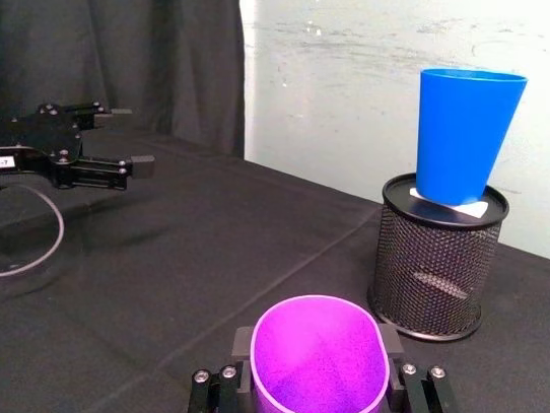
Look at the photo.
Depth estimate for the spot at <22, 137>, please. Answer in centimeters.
31.3 cm.

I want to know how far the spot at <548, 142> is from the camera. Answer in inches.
23.7 in.

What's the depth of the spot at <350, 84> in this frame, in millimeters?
796 mm.

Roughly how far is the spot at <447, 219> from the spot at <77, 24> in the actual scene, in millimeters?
731 mm.

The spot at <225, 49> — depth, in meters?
0.881 m.

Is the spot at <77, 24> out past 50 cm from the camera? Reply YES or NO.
YES.

